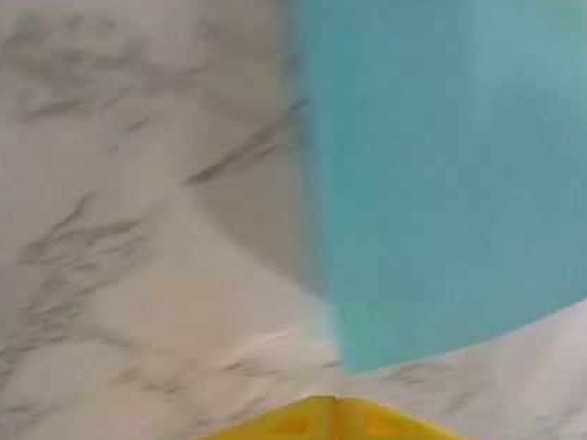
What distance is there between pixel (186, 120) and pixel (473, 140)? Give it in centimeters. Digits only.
6.3

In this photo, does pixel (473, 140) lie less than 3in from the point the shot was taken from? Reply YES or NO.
NO

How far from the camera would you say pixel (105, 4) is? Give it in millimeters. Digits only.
82

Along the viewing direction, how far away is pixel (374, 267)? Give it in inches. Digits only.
4.5

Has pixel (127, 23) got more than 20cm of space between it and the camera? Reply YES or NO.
NO

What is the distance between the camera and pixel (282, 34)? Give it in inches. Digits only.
3.7

